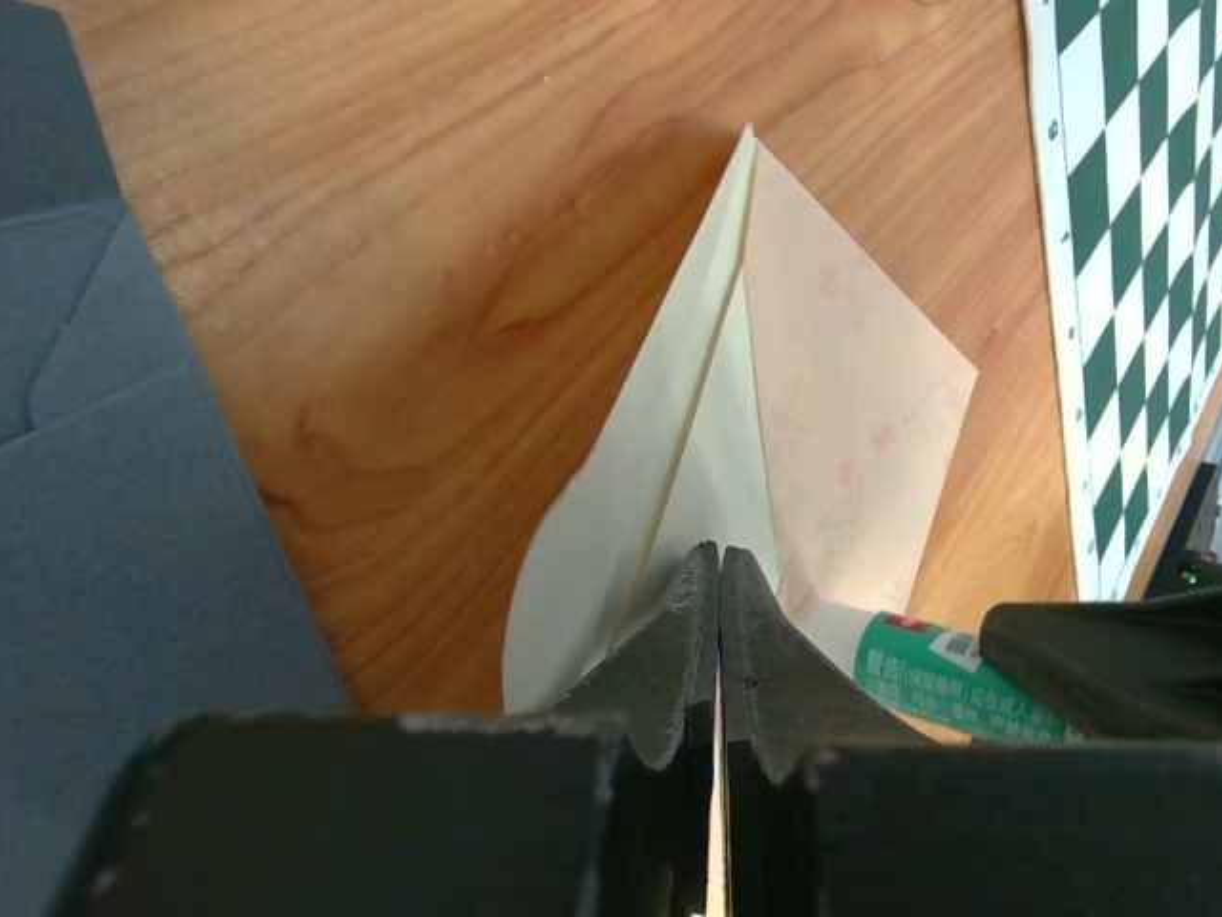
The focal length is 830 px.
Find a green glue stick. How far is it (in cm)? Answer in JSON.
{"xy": [911, 660], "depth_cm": 16.3}
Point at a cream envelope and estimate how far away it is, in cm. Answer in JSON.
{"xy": [781, 425], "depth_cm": 16.5}
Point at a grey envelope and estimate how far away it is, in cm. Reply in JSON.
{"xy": [107, 616], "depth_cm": 8.2}
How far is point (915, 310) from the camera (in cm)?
20.0
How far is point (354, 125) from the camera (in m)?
0.092
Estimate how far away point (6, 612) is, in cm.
7.6
